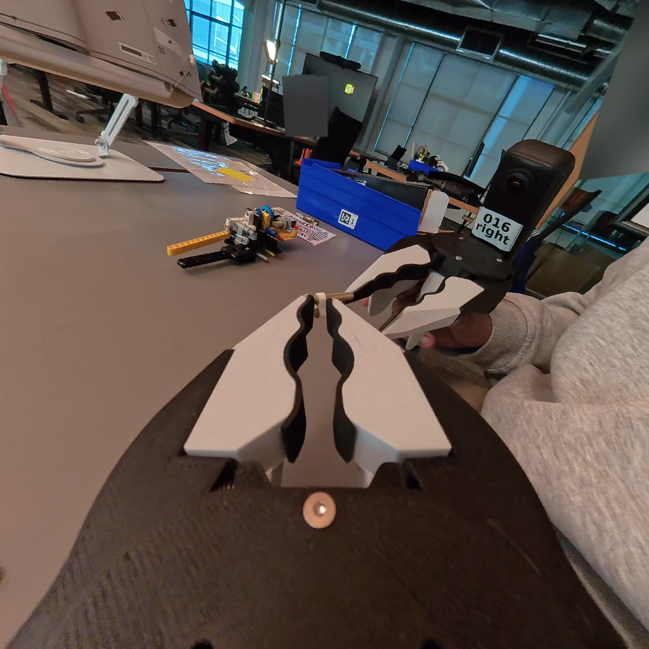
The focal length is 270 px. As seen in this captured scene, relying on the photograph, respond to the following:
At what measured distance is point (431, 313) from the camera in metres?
0.187

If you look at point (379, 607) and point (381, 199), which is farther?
point (381, 199)

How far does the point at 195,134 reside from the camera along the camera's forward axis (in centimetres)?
464.9

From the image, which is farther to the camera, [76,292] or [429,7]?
[429,7]

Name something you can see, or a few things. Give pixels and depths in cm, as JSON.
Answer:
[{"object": "part-built lego model", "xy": [245, 232], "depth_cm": 35.3}, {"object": "grey table", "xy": [88, 281], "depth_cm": 23.9}, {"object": "sticker sheet", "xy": [312, 230], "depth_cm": 55.2}, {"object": "white stand", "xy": [70, 158], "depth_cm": 40.9}]

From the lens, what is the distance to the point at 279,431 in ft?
0.224

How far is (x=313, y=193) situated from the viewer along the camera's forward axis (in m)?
0.606

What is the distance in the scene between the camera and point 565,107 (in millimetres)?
4822

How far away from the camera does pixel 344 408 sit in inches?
2.93

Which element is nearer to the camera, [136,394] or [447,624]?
[447,624]

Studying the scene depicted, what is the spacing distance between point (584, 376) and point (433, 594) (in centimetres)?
22.4

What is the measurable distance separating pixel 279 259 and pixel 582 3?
567.1 cm

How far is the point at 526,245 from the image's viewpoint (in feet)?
6.516

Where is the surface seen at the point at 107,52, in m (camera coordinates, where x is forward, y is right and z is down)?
(0.336, -0.267, -0.335)

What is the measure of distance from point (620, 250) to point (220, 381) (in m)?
5.613

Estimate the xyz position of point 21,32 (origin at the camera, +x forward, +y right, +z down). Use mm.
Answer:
(275, -307, -295)

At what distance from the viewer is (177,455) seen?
6.3 centimetres

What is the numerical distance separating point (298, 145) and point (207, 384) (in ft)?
10.876
